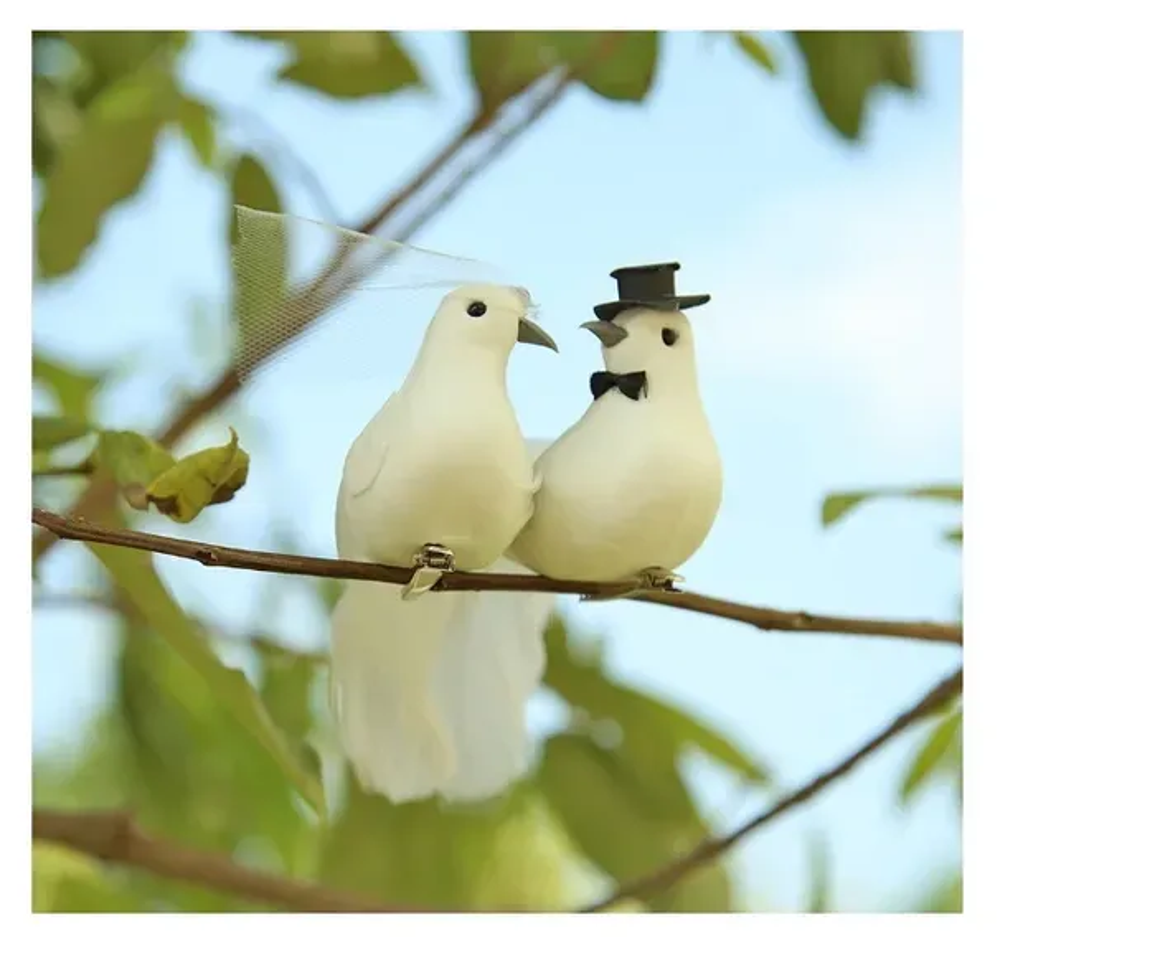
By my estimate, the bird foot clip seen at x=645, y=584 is 22.0 in from the camera.
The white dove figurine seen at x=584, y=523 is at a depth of 21.6 in.
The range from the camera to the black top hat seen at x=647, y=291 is 22.2 in.
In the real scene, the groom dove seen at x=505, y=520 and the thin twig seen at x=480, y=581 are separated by 0.7 in, point to point.
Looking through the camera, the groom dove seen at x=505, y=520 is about 21.3 in away.
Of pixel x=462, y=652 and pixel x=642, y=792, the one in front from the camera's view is pixel x=462, y=652.
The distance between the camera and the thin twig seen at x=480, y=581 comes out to 21.4 in.
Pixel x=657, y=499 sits 21.5 in from the camera.
